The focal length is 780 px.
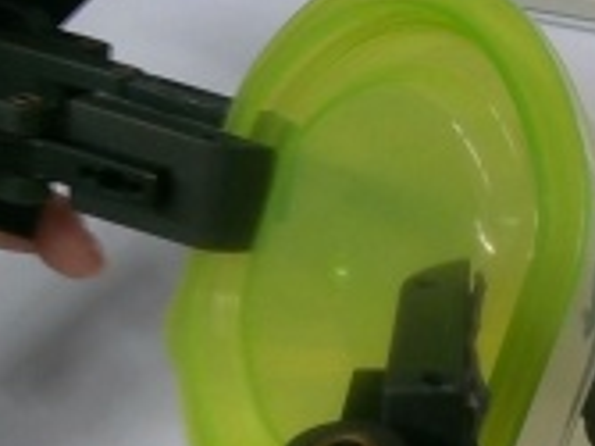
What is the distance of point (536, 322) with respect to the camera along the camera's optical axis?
0.299ft

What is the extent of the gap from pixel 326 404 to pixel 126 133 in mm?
65

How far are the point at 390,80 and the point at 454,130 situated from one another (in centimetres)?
1.7

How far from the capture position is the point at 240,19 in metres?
0.36

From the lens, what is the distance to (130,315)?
0.28 metres

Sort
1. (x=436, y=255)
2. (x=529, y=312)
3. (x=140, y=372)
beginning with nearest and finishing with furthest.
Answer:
(x=529, y=312)
(x=436, y=255)
(x=140, y=372)

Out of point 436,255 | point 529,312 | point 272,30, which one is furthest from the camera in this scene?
point 272,30

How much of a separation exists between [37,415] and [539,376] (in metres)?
0.22

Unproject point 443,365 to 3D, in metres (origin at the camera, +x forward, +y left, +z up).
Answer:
(0.077, -0.015, -0.015)

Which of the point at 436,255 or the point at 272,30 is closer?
the point at 436,255

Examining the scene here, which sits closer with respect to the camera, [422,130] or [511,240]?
[511,240]

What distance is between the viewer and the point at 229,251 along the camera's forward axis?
153 mm

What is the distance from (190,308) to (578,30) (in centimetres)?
15.1

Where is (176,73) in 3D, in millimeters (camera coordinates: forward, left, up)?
(362, 50, 64)

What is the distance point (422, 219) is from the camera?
0.405 ft

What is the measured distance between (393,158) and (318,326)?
32mm

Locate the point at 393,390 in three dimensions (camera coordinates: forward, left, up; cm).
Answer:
(7.5, -0.9, -1.6)

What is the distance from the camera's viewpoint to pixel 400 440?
0.226 feet

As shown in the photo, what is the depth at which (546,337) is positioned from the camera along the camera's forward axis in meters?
0.09

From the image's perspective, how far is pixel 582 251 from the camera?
0.09 m

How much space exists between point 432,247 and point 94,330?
0.628 feet

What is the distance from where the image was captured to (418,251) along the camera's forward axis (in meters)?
0.12

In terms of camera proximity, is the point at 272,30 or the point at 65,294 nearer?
the point at 65,294
